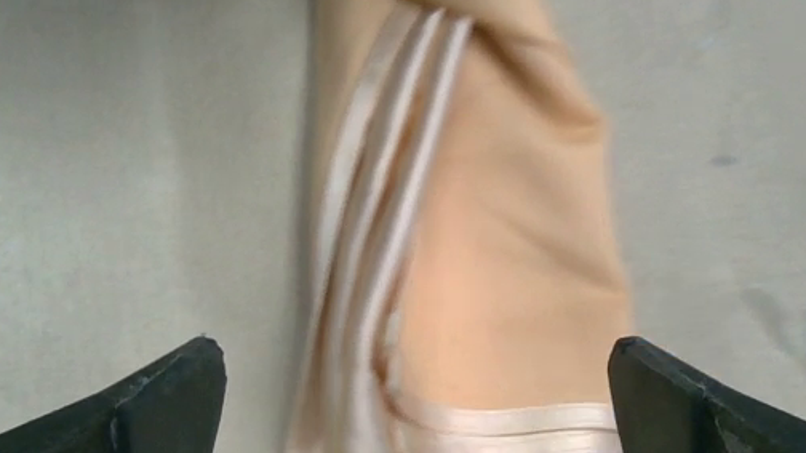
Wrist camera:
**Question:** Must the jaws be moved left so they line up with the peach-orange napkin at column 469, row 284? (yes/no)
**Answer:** no

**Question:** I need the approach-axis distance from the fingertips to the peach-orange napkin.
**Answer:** roughly 70 millimetres

